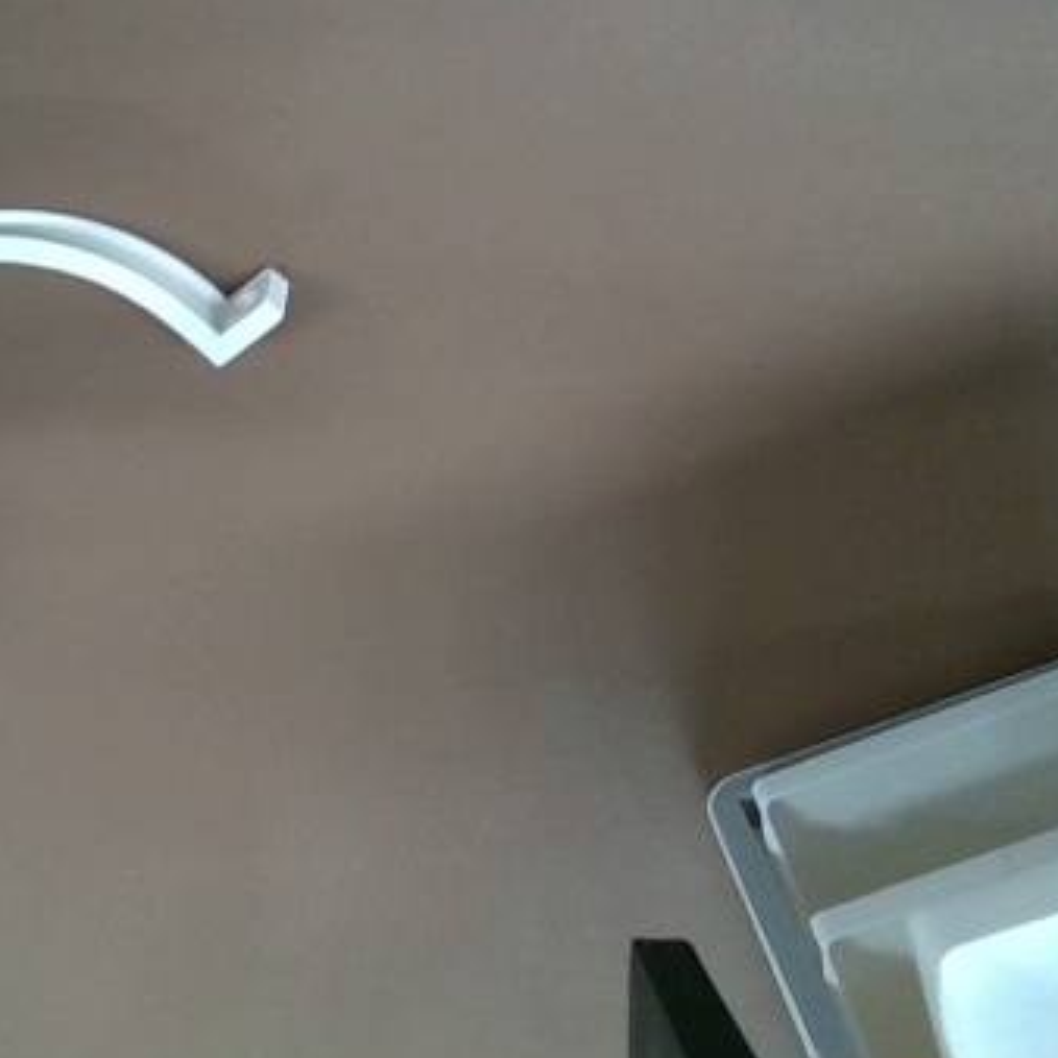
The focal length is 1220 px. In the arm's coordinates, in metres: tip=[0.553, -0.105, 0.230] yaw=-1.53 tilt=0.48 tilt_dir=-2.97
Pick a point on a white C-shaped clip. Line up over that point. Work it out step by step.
White C-shaped clip: at (223, 323)
Spot straight below the gripper: (260, 331)
Error right in the picture ≈ -0.011 m
Error up in the picture ≈ 0.001 m
Picture right, in the arm's axes = (cos(yaw), sin(yaw)) = (cos(-1.53), sin(-1.53)) = (0.041, -0.999)
Picture up, in the arm's axes = (-sin(yaw), cos(yaw)) = (0.999, 0.041)
Move = error right * picture right + error up * picture up = -0.011 * (0.041, -0.999) + 0.001 * (0.999, 0.041) = (0.001, 0.011) m
Target = tip + move = (0.553, -0.105) + (0.001, 0.011) = (0.554, -0.094) m
Length of the move = sqrt(0.001^2 + 0.011^2) = 0.011 m
Already lined up (within 0.02 m)? 0.011 < 0.02, so yes
